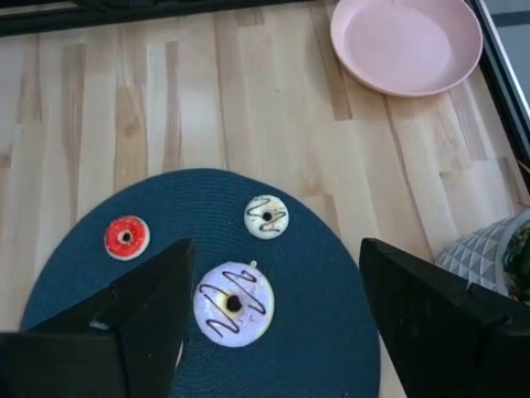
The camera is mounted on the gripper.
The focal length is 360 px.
> With the camera held level facing north, which way from centre lies the orange-red donut seen at [126, 238], east or west?
west
> Suppose another picture is butted against this photo's left edge. Is the orange-red donut seen at [126, 238] nearer that shared border than the opposite edge?
yes
